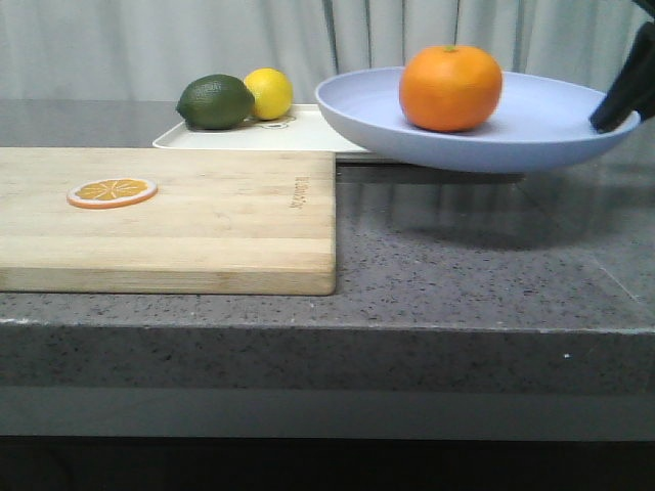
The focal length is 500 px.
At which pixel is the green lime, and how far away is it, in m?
(217, 101), 0.585 m
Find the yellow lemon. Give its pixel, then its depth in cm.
(272, 91), 64.0 cm
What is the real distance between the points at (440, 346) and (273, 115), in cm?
48.2
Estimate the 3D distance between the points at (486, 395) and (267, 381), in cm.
12.4
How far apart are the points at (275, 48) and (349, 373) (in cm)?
70.1
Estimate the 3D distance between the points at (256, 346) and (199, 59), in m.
0.70
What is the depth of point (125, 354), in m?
0.25
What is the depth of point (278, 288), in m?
0.26
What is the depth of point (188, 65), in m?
0.83
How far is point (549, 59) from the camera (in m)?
0.79
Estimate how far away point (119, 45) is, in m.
0.81
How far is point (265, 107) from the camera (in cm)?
64.4
